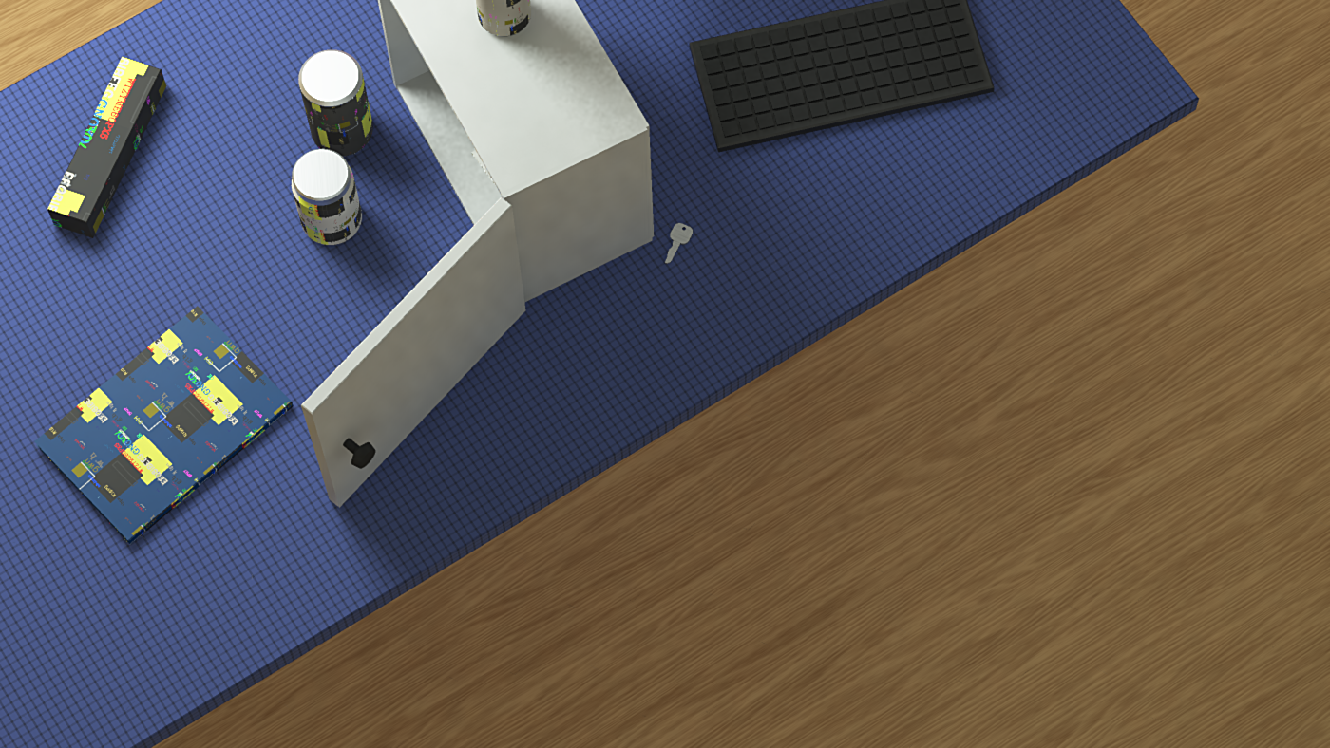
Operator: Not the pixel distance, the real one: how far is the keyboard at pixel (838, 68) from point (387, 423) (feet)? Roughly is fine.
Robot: 2 feet
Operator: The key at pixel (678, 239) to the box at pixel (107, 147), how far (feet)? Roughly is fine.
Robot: 2 feet
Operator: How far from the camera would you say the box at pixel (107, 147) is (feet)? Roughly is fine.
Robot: 12 feet
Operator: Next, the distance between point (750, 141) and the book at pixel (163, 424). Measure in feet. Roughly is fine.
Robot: 2 feet
